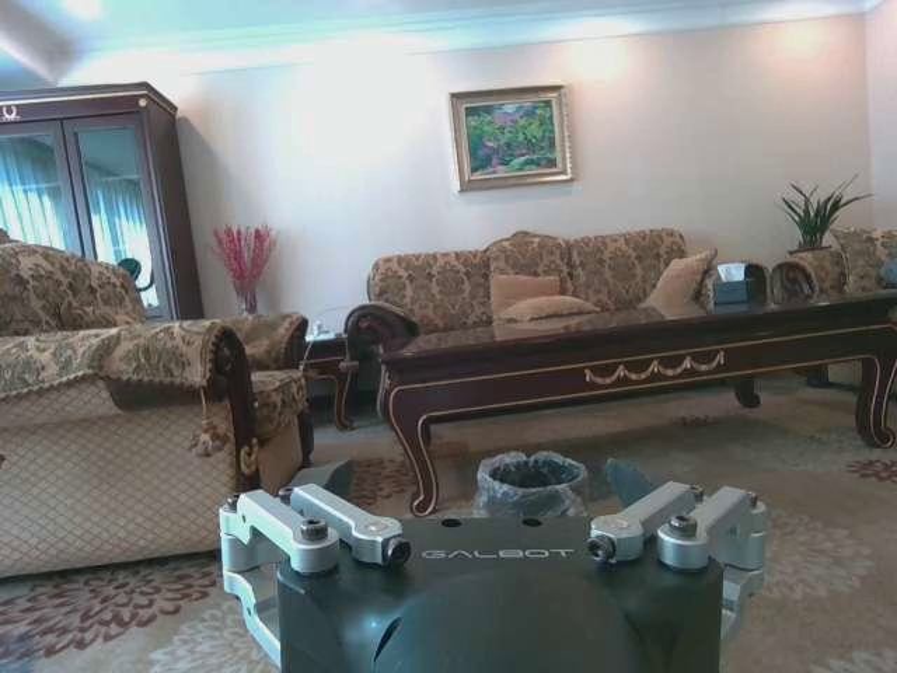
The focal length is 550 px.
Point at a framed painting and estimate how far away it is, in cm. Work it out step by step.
Location: (512, 133)
Edge pixels: (454, 142), (568, 132)
Apparent span = sqrt((568 - 454)^2 + (142 - 132)^2) = 114 px
Actual span: about 79.7 cm
Distance = focal length * actual span / apparent span = 550 * 79.7 / 114 = 384.5 cm
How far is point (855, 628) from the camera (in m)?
0.968
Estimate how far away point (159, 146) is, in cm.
331.4
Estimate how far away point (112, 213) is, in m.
3.304
